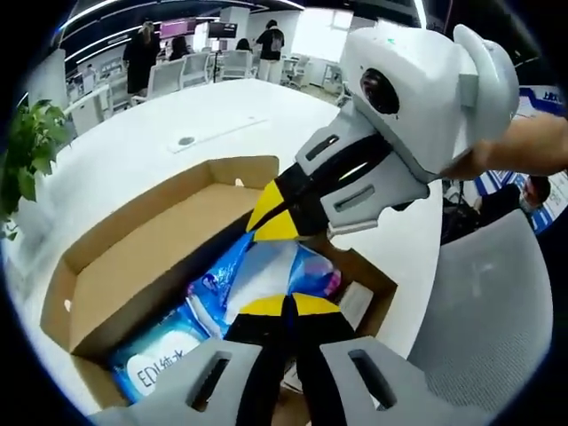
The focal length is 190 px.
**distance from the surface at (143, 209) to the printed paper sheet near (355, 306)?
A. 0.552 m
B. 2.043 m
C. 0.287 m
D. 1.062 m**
C. 0.287 m

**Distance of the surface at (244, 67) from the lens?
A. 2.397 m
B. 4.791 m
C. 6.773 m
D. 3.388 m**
A. 2.397 m

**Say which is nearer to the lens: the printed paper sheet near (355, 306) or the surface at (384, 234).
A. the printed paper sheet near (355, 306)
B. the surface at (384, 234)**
A. the printed paper sheet near (355, 306)

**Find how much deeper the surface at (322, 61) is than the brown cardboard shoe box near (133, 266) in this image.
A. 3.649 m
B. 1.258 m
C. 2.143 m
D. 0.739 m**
A. 3.649 m

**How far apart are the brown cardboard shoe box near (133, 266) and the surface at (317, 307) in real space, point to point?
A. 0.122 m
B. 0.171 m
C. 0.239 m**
B. 0.171 m

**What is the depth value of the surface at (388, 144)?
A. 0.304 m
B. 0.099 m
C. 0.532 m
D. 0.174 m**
B. 0.099 m

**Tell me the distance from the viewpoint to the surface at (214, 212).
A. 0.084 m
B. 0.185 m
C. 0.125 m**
B. 0.185 m

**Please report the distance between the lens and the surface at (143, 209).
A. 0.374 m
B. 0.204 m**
B. 0.204 m

